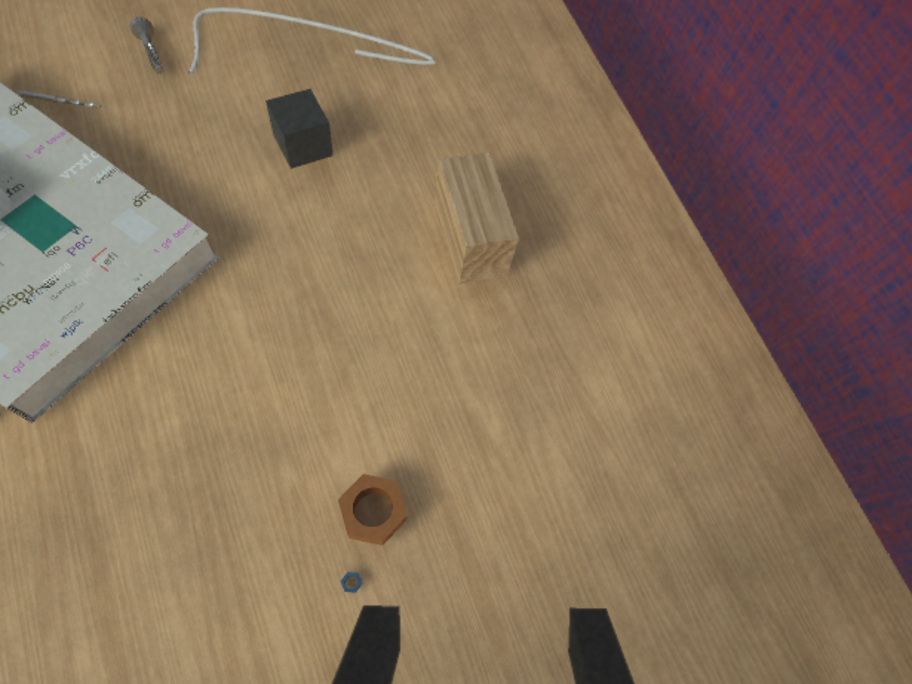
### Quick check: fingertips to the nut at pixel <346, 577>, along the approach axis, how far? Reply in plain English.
Projected onto the approach axis, the distance from the fingertips to the nut at pixel <346, 577> comes to 155 mm.

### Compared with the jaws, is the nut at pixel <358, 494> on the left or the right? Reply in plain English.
Relative to the end effector, the nut at pixel <358, 494> falls on the left.

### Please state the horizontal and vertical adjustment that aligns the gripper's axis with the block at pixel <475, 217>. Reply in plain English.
To point right at the block at pixel <475, 217>, I need to shift 7 mm left and 128 mm up.

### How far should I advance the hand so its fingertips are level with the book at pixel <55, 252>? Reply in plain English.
The approach depth from the fingertips to the book at pixel <55, 252> is about 201 mm.

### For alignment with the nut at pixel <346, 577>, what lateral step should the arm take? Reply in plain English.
The left/right gap between the gripper fingers and the nut at pixel <346, 577> measures 73 mm left.

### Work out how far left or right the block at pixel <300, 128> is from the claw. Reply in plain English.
Relative to the jaws, the side-to-side position of the block at pixel <300, 128> is 117 mm left.

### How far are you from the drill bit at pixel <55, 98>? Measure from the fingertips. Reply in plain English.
Distance from the claw tips to the drill bit at pixel <55, 98> is estimated at 446 mm.

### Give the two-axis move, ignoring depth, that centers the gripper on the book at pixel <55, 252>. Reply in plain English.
The in-plane displacement between the gripper axis and the book at pixel <55, 252> amounts to 237 mm left and 105 mm up.

